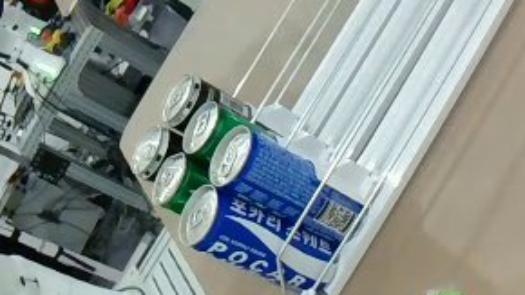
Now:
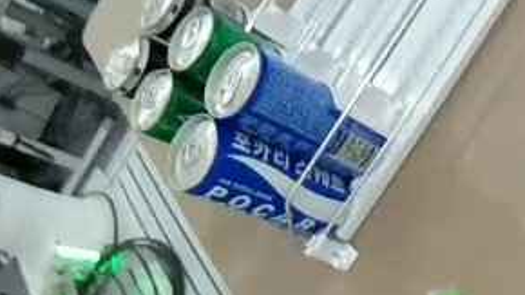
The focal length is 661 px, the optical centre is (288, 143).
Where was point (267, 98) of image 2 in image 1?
[257, 168]
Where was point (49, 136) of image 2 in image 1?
[91, 249]
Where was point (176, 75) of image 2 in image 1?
[189, 157]
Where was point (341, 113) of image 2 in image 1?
[320, 182]
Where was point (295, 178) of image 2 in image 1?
[284, 238]
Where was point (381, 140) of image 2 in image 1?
[359, 207]
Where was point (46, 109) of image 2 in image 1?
[88, 223]
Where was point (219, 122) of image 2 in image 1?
[220, 190]
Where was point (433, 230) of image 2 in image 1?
[404, 282]
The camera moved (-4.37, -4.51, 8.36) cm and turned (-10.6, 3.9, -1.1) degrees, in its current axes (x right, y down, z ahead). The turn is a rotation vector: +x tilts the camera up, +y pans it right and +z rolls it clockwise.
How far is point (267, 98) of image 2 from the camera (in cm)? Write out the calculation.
In image 1: (257, 168)
Lens distortion: small
Corrected for the turn = (257, 168) rotated by (10.6, -3.9, 1.1) degrees = (212, 44)
Disparity in x = 212 - 267 = -55 px
Pixels from centre = 212 - 288 = -76 px
Depth = (focal length * move right - pixels from centre * move ahead) / disparity = (661 * (-4.37) - (-76) * 8.36) / (-55) = (-2888.57 - (-635.36)) / (-55) = -2253.21 / (-55) = 41.0 cm
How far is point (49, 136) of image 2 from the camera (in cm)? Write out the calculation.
In image 1: (91, 249)
Lens distortion: too large to triangulate
Depth by eye: about 333.0 cm
